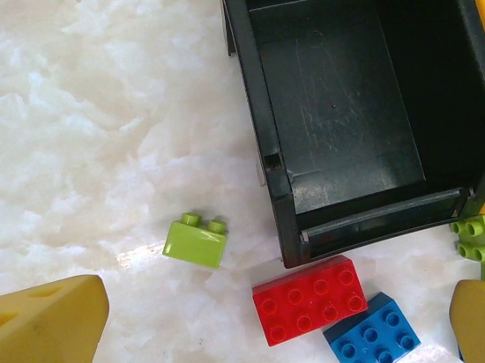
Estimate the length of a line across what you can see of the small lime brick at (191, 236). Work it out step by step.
True span: about 3.1 cm
Opposite edges: (170, 231), (224, 246)
Apparent span = sqrt((224 - 170)^2 + (246 - 231)^2) = 56 px
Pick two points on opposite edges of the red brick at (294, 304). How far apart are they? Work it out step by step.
True span: about 6.4 cm
Opposite edges: (259, 318), (359, 280)
Apparent span = sqrt((359 - 259)^2 + (318 - 280)^2) = 107 px
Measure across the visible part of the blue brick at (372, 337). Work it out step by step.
True span: about 4.6 cm
Opposite edges: (339, 361), (404, 316)
Apparent span = sqrt((404 - 339)^2 + (361 - 316)^2) = 79 px
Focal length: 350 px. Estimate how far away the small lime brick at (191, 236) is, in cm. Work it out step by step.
Depth = focal length * true span / apparent span = 350 * 3.1 / 56 = 19.4 cm
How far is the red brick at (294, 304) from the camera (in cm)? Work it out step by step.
Depth = focal length * true span / apparent span = 350 * 6.4 / 107 = 20.9 cm
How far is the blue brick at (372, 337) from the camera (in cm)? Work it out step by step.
Depth = focal length * true span / apparent span = 350 * 4.6 / 79 = 20.4 cm
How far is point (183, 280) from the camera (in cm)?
21.9
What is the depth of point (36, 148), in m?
0.220
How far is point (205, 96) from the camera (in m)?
0.232
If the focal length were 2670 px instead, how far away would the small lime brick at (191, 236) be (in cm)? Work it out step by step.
Depth = focal length * true span / apparent span = 2670 * 3.1 / 56 = 147.8 cm
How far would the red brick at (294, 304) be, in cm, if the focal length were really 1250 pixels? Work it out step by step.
Depth = focal length * true span / apparent span = 1250 * 6.4 / 107 = 74.8 cm
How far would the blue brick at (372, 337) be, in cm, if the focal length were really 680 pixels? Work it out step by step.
Depth = focal length * true span / apparent span = 680 * 4.6 / 79 = 39.6 cm
